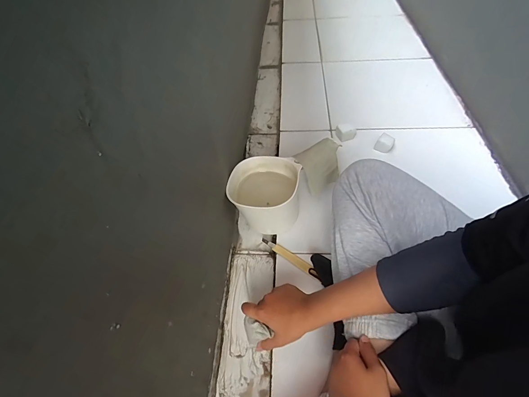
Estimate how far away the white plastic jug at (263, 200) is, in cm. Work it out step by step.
Edges: (256, 156), (256, 243)
Real span ≈ 19.2 cm
Span in pixels = 243 − 156 = 87 px
Focal length ≈ 300 px
Depth = focal length × real span ÷ span in pixels = 300 × 19.2 ÷ 87 = 66.2 cm
